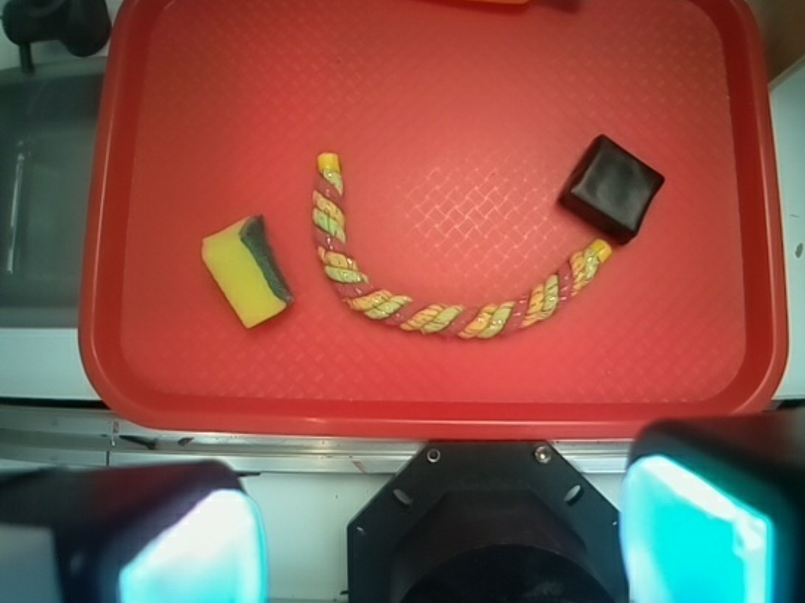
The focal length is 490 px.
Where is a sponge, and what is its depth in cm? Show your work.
Position in the image: (247, 269)
Edge pixels: (227, 228), (271, 316)
Size in the image = sqrt((271 - 227)^2 + (316 - 228)^2) = 98 px
Physical size: about 5.3 cm
Distance from the camera = focal length * physical size / size in the image = 490 * 5.3 / 98 = 26.5 cm
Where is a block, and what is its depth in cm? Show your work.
Position in the image: (611, 187)
Edge pixels: (576, 166), (645, 212)
Size in the image = sqrt((645 - 576)^2 + (212 - 166)^2) = 83 px
Physical size: about 4.7 cm
Distance from the camera = focal length * physical size / size in the image = 490 * 4.7 / 83 = 27.7 cm
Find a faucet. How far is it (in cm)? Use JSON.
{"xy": [52, 12], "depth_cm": 27.6}
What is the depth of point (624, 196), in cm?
27.5
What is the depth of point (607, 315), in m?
0.288
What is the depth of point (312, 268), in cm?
28.7
